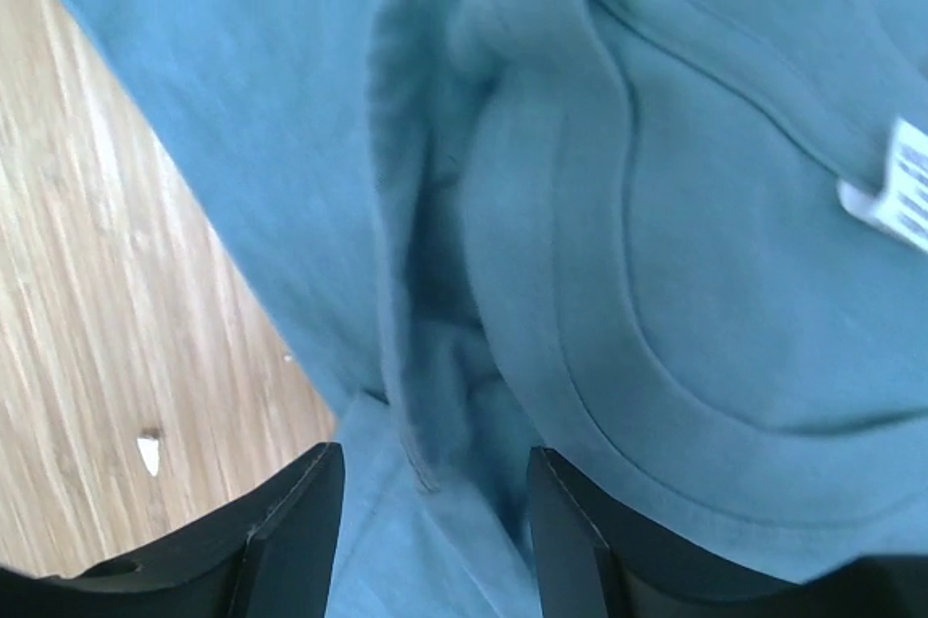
Question: After a left-right flip of the picture, where would the small white neck label at 915,207 sit relative to the small white scrap at 147,442: left or right?
Answer: Left.

Question: With left and right reversed by mistake, which of the small white scrap at 147,442 or the small white neck label at 915,207 would be picked as 'the one on the right'?
Answer: The small white scrap.

Question: A curtain is lowered over the photo from its top edge. Which of the small white scrap at 147,442 or the small white neck label at 915,207 gets covered first?
Answer: The small white neck label.

Question: Cropping away the upper part of the picture bit by bit, which of the small white neck label at 915,207 or the small white scrap at 147,442 is the last to remain?
Answer: The small white scrap.

